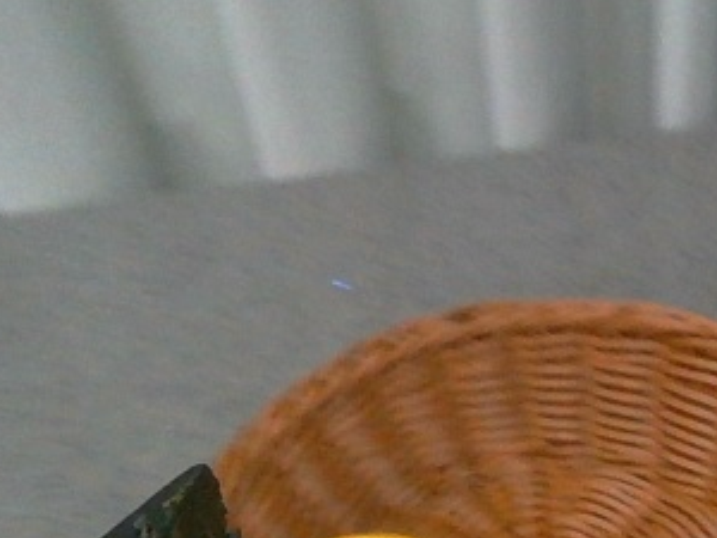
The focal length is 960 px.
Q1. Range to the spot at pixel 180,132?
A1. ~62.6 cm

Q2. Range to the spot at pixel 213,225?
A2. ~56.4 cm

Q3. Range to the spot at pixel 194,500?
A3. ~9.3 cm

